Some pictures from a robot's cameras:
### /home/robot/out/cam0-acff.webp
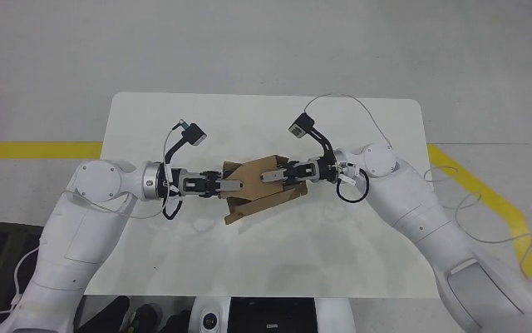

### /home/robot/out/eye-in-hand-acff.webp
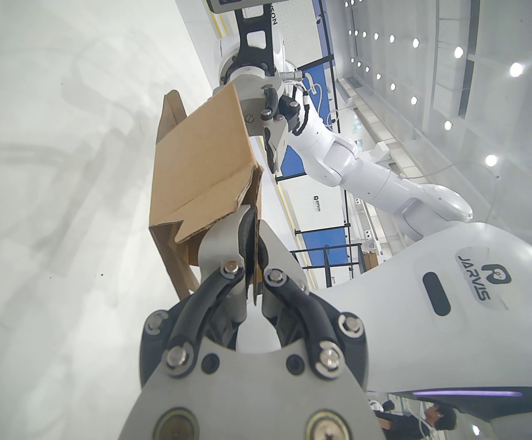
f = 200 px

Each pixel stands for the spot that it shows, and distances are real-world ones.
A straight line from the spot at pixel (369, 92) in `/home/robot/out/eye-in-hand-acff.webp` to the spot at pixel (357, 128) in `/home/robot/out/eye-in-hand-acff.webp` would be 112.8 cm long.
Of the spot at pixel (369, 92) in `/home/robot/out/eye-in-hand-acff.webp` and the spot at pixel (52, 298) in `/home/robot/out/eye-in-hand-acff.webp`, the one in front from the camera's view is the spot at pixel (52, 298) in `/home/robot/out/eye-in-hand-acff.webp`.
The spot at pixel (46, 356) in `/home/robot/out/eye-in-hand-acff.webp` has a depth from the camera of 16.3 cm.
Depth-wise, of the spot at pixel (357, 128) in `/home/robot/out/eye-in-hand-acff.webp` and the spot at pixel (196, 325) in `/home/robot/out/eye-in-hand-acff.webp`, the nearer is the spot at pixel (196, 325) in `/home/robot/out/eye-in-hand-acff.webp`.
